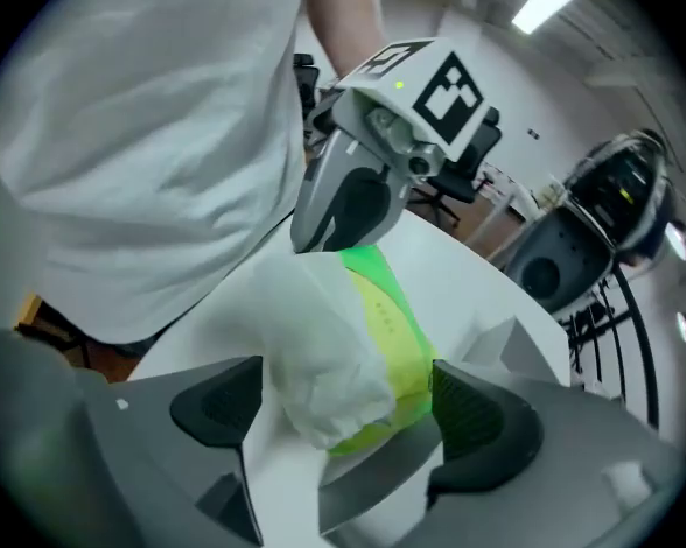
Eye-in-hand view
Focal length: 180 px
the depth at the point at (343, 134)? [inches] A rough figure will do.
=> 4 inches.
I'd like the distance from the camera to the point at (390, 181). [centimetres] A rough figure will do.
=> 14 centimetres.
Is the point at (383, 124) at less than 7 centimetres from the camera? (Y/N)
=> N.
